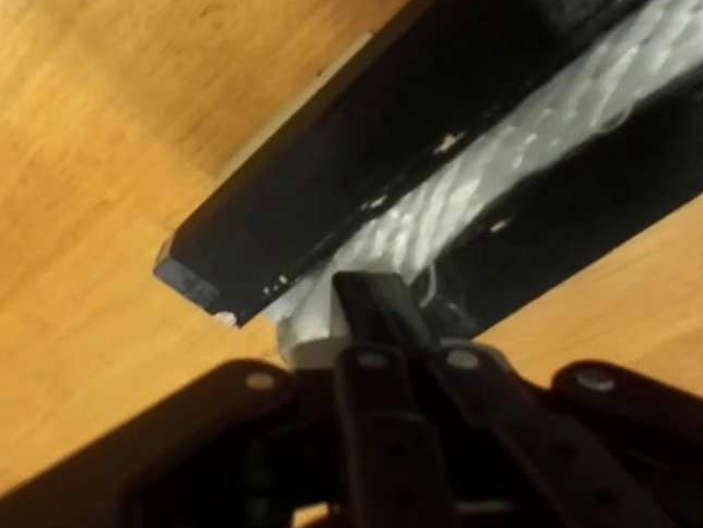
> How far would I have to move to get from the spot at pixel (216,277) to the spot at pixel (643,520) in a straight line? Answer in cm.
11.8 cm
> Give me the depth of the spot at pixel (577,425). Answer in cm.
10.9 cm
> Which has the larger depth value, the spot at pixel (216,277) or the spot at pixel (653,139)?
The spot at pixel (216,277)
> At what distance from the camera does the spot at pixel (225,414) appear? Answer in cm.
11.0 cm
